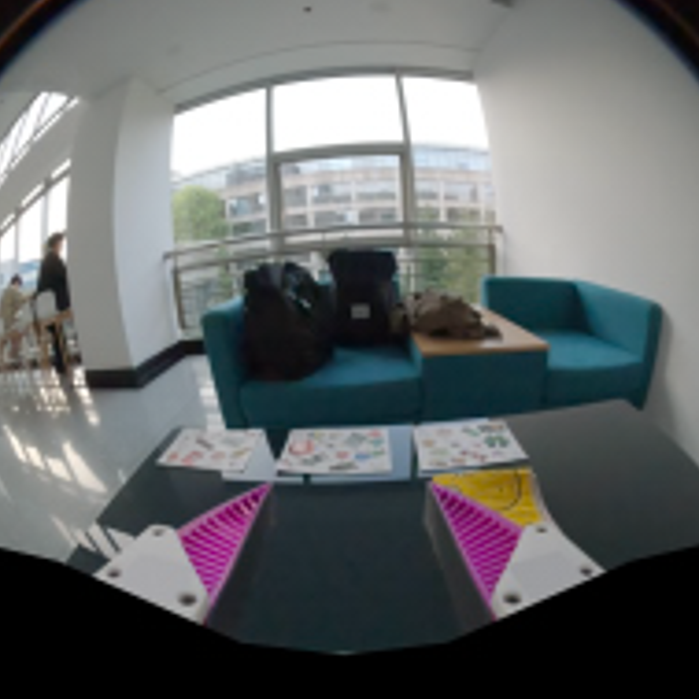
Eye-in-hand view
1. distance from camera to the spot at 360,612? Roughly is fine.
Roughly 0.3 m.
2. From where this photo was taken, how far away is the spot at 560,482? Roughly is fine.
Roughly 0.4 m.
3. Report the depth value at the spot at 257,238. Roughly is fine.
Roughly 2.9 m.
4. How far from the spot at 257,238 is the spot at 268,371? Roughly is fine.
Roughly 2.2 m.
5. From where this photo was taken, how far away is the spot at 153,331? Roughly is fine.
Roughly 2.6 m.
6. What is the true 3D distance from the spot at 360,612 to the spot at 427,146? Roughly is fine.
Roughly 3.2 m.
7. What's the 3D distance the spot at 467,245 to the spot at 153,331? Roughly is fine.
Roughly 3.0 m.
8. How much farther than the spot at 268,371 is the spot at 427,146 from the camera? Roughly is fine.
Roughly 1.5 m.
